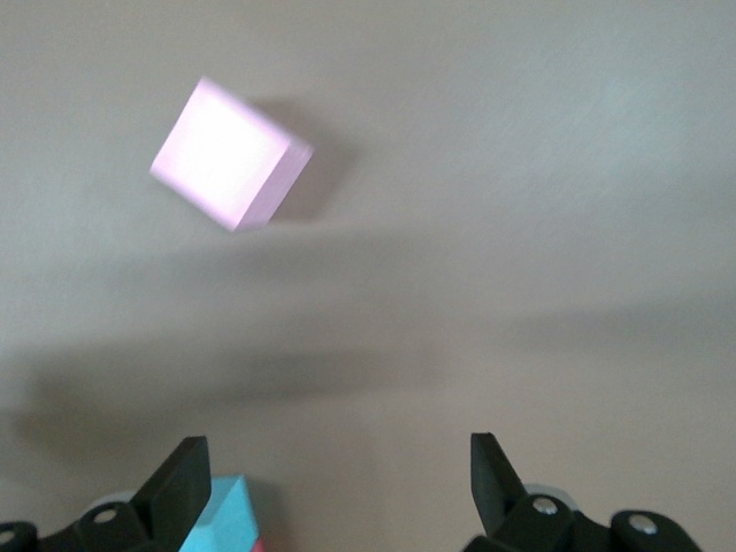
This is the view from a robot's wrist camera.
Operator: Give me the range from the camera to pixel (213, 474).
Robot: 36.4 centimetres
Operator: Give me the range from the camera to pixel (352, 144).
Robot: 30.5 centimetres
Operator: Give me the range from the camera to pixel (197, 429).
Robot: 35.8 centimetres
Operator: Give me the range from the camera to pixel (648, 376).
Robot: 30.8 centimetres
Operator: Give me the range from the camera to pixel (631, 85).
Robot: 27.9 centimetres
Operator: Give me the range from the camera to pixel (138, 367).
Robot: 35.5 centimetres
